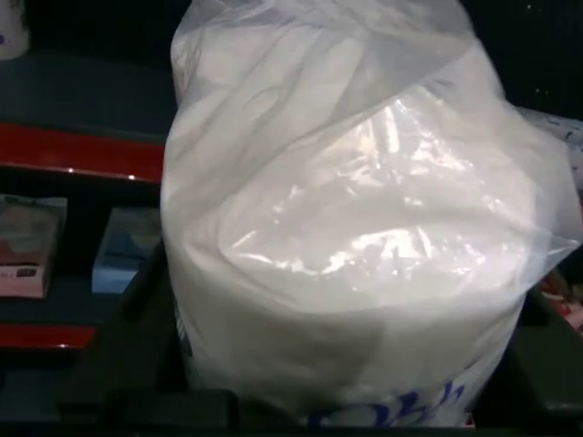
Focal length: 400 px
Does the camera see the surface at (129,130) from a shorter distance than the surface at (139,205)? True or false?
true

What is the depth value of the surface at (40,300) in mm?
about 678 mm

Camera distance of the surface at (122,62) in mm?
about 459 mm

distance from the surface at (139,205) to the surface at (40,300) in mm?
about 243 mm

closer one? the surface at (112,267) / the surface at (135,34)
the surface at (135,34)

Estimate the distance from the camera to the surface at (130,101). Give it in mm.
about 415 mm

